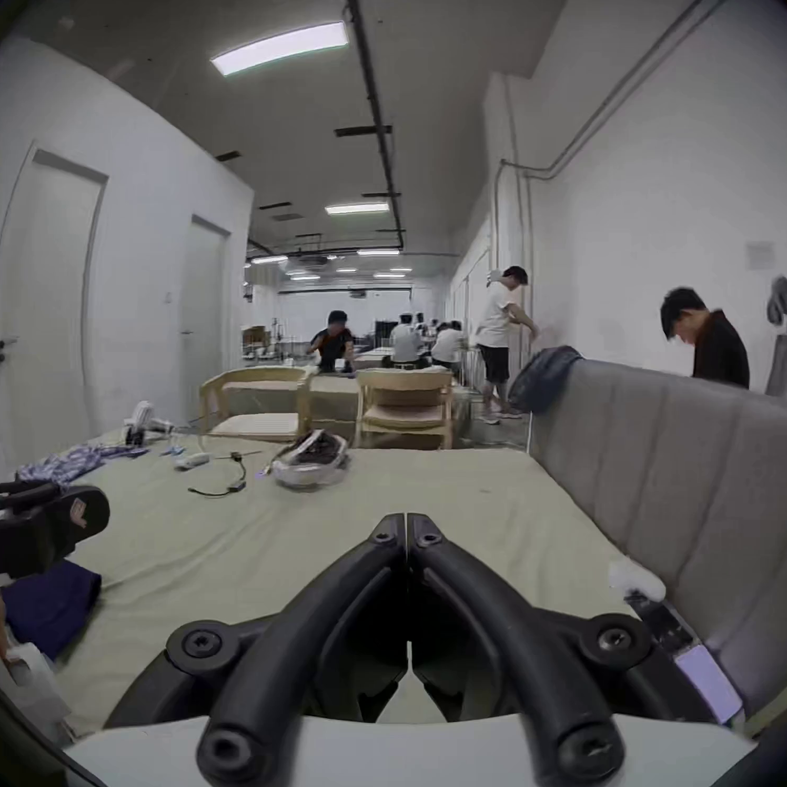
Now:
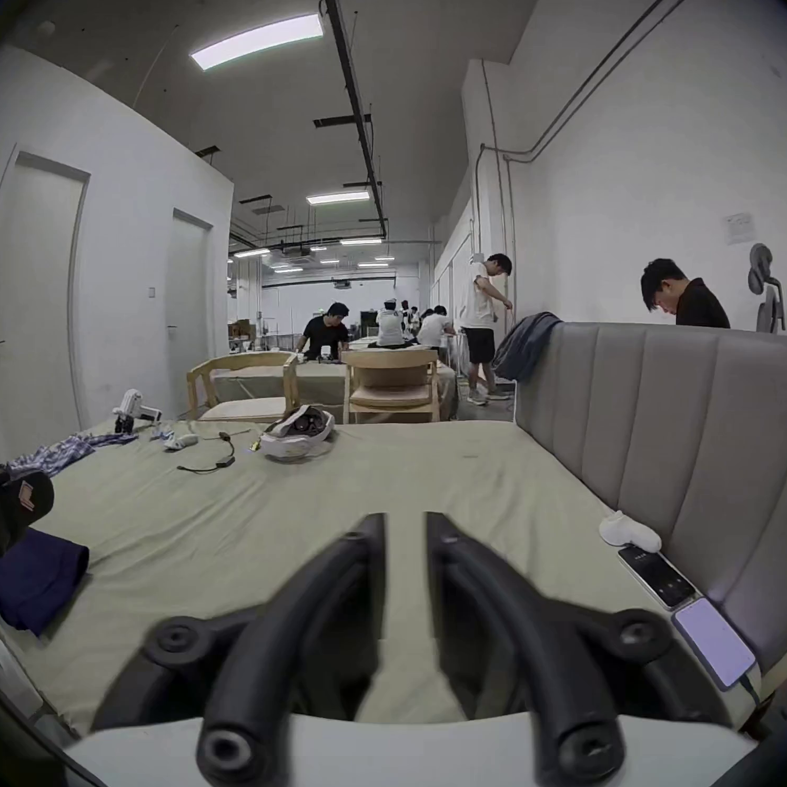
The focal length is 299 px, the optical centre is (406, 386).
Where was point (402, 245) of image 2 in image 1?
[419, 257]
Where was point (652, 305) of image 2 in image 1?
[670, 334]
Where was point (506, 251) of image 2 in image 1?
[523, 266]
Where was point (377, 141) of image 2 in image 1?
[398, 153]
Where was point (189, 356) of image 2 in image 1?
[202, 363]
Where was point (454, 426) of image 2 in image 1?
[468, 456]
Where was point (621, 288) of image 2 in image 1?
[639, 311]
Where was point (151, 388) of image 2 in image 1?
[163, 396]
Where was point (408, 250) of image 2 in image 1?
[425, 262]
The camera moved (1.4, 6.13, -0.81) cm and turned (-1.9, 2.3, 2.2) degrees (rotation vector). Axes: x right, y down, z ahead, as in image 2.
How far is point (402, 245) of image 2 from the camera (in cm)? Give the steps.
Match in image 1: (419, 257)
Lens distortion: too large to triangulate
Depth by eye ≈ 704.9 cm
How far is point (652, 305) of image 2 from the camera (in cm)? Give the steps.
Match in image 1: (670, 334)
Lens distortion: too large to triangulate
Depth by eye ≈ 103.7 cm
